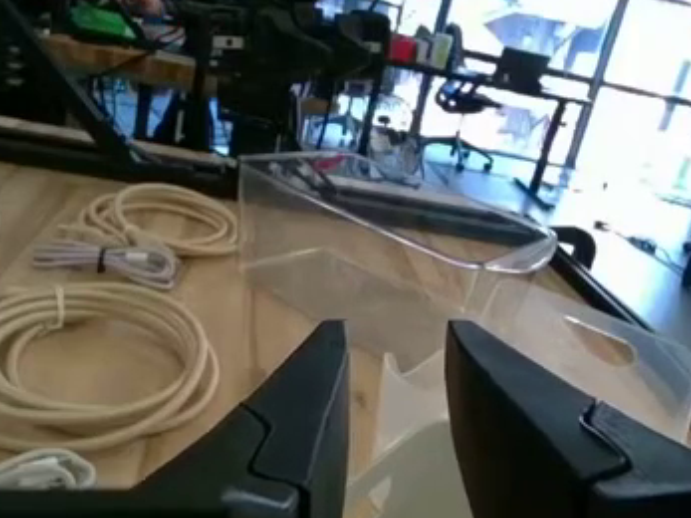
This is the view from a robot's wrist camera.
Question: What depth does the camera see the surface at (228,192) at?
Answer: ~0.756 metres.

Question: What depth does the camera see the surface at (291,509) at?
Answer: ~0.053 metres.

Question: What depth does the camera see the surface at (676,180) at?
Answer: ~4.967 metres.

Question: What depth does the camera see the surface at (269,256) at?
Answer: ~0.551 metres.

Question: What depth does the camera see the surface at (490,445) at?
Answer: ~0.091 metres.

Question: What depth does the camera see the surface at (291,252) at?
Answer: ~0.539 metres.

